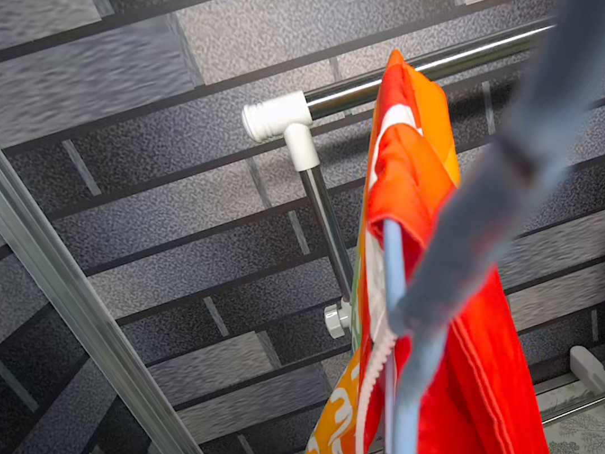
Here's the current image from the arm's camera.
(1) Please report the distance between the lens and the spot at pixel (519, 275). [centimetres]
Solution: The camera is 60.4 cm from the spot at pixel (519, 275).
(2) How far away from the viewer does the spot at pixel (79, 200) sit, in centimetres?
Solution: About 59.5 cm.
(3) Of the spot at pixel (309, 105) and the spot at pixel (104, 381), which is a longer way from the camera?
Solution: I think the spot at pixel (104, 381).
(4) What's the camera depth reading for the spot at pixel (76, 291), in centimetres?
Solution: That's 61.5 cm.
